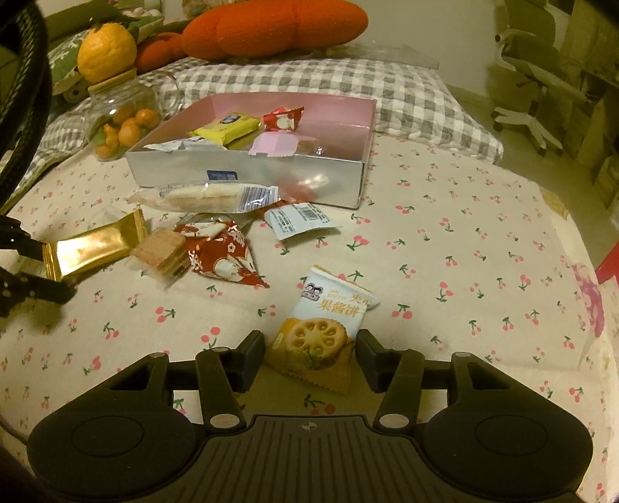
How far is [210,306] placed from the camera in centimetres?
18.1

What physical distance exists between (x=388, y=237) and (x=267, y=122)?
203 millimetres

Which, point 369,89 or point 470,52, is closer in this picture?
point 369,89

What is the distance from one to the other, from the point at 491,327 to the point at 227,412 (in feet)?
0.607

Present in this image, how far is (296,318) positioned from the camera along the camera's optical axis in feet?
0.498

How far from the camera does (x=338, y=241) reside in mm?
222

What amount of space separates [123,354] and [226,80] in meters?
0.425

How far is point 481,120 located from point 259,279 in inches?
74.41

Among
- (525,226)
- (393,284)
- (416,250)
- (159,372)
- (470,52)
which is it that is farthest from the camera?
(470,52)

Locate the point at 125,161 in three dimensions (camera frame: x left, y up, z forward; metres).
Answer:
(0.266, 0.153, 0.334)

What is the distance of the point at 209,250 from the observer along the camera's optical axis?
0.592ft

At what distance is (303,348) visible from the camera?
0.145 m

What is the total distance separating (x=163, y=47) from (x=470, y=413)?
2.997ft

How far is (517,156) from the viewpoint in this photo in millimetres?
1149

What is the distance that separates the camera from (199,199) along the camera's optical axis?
18.9 centimetres

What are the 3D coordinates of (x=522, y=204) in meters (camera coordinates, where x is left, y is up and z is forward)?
(-0.253, 0.075, 0.271)

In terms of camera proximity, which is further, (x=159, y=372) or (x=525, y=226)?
(x=525, y=226)

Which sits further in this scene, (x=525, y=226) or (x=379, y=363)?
(x=525, y=226)

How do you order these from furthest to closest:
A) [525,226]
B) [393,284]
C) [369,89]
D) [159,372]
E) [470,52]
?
[470,52]
[369,89]
[525,226]
[393,284]
[159,372]

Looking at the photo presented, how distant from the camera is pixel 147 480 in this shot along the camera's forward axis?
0.113ft

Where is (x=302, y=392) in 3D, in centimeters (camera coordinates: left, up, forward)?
(0.4, -6.8, 14.6)

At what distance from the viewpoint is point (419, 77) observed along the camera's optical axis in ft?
1.225

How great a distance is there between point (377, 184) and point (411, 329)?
0.160m
